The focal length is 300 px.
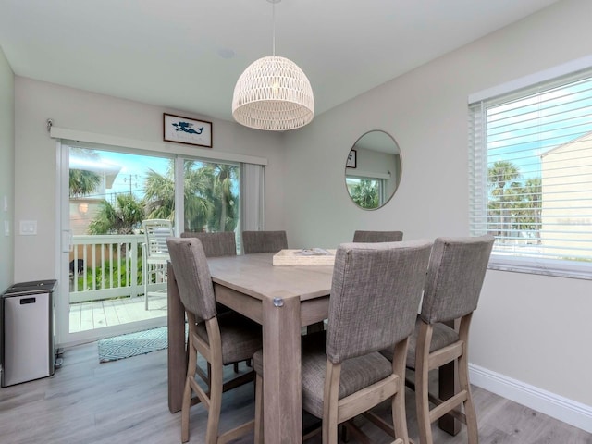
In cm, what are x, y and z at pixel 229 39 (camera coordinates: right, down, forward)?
(-46, -126, 207)

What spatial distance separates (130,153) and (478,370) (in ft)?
12.1

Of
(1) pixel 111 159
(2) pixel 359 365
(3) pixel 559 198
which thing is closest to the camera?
(2) pixel 359 365

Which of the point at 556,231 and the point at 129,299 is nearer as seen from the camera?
the point at 556,231

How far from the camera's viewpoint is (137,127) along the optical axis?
3107 millimetres

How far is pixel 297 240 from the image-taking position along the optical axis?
12.6 feet

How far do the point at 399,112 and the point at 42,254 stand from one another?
3407mm

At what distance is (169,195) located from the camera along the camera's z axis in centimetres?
352

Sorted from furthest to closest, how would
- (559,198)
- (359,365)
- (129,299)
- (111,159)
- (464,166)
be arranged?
(129,299)
(111,159)
(464,166)
(559,198)
(359,365)

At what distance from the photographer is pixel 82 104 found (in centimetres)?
284

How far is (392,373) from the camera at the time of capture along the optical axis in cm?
116

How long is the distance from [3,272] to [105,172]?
1.34 m

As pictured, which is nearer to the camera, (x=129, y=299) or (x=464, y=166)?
(x=464, y=166)

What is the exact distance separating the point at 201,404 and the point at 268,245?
138 centimetres

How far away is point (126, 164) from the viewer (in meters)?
3.28

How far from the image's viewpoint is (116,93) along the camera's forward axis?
2918 mm

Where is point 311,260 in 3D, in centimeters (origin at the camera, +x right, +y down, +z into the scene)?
(9, 22, 175)

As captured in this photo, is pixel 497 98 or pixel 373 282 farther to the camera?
pixel 497 98

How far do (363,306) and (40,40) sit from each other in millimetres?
2722

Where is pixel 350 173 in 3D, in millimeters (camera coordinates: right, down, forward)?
(565, -507, 3127)

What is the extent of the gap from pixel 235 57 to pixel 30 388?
9.15 ft

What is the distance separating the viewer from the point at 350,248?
34.9 inches

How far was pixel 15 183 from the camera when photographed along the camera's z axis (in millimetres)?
2555
